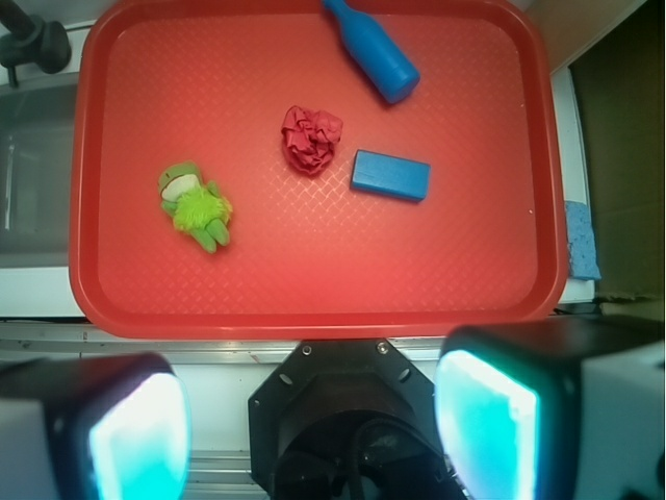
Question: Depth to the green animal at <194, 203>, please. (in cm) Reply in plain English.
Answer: Depth: 25.4 cm.

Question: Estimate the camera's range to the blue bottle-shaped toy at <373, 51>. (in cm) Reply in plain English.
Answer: I'd estimate 27.6 cm.

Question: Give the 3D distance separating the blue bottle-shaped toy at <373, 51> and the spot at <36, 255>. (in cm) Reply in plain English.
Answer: The distance is about 34.5 cm.

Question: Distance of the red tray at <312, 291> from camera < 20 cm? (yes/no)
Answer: no

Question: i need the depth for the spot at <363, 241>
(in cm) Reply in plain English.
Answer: 29.6 cm.

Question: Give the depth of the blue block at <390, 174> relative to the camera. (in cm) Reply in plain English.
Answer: Looks like 28.5 cm.

